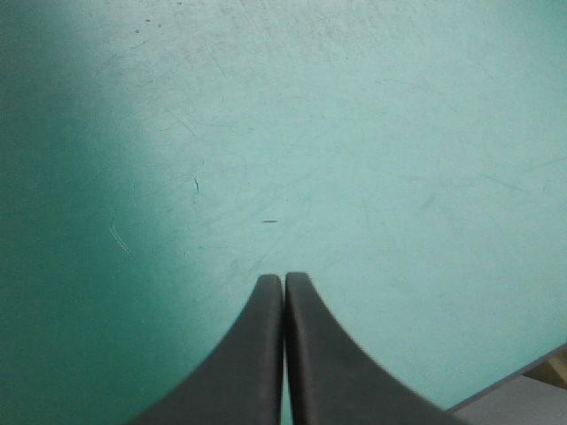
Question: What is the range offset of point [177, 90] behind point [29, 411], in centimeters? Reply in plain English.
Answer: Point [177, 90] is 9.3 cm farther back.

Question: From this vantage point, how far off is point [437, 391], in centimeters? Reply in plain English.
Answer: 22.0 cm from the camera.

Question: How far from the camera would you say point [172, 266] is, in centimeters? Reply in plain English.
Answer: Around 24.1 cm.

